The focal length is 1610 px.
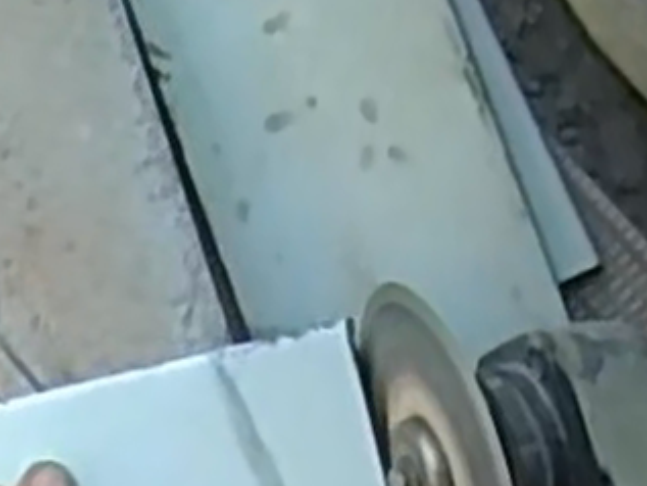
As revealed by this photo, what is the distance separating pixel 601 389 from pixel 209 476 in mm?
105

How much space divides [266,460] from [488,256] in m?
0.09

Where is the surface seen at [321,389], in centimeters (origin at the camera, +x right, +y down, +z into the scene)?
(-0.1, 3.9, 42.6)

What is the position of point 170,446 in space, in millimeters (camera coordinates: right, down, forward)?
(-40, 53, 420)

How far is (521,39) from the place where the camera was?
0.52 m

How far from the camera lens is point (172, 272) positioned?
440 mm

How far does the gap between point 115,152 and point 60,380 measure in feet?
0.21

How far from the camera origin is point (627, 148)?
51.3 cm

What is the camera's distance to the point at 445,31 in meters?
0.46

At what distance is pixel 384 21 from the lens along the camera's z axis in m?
0.46

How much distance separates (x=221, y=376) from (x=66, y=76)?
9.5 cm

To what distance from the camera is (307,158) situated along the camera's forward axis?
468 millimetres

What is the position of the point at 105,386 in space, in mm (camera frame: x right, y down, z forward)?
(-58, 38, 424)

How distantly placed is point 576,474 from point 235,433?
91mm

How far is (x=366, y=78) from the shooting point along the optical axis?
464 millimetres

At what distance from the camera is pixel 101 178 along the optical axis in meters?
0.44

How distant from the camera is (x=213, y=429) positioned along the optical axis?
0.42 m
